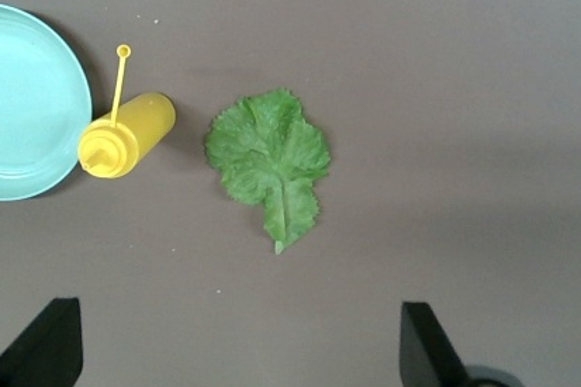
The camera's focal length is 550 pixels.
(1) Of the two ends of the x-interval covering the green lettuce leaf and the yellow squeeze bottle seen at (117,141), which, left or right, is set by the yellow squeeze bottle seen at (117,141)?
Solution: Left
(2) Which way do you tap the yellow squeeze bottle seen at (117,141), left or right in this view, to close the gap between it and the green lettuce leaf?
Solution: Right
